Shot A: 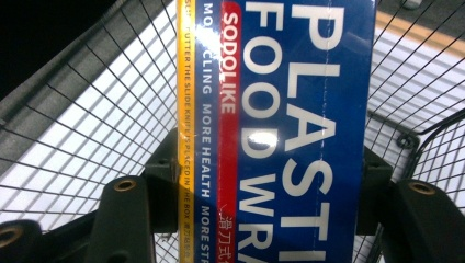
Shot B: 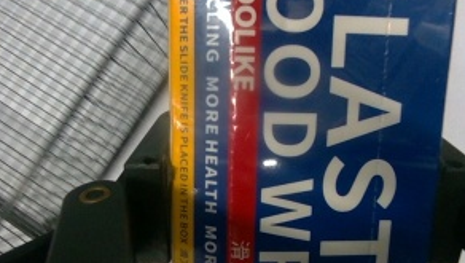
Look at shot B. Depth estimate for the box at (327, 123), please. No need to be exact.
approx. 2 inches
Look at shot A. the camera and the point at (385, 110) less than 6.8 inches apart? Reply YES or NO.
NO
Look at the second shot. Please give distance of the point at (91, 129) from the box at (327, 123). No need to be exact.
approx. 11 inches
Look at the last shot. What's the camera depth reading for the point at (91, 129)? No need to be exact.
approx. 12 inches
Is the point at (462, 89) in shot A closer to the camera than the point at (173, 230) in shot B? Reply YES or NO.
NO
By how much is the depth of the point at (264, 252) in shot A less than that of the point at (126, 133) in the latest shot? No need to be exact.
9 inches
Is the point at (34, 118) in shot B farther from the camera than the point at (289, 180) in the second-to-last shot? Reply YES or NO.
YES
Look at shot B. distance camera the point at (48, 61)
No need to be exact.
approx. 12 inches
